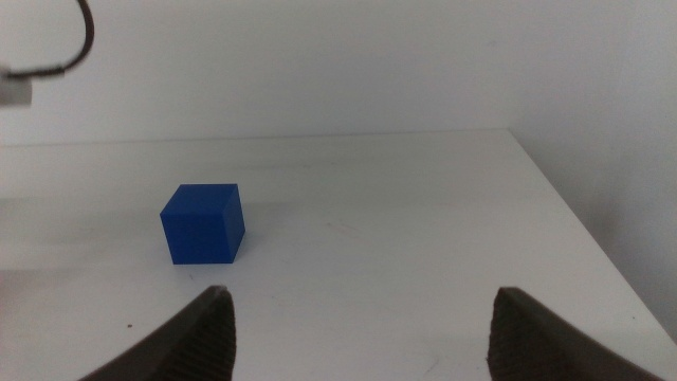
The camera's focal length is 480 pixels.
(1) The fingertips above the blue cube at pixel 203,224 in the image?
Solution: No.
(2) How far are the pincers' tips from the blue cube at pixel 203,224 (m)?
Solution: Approximately 0.296 m.
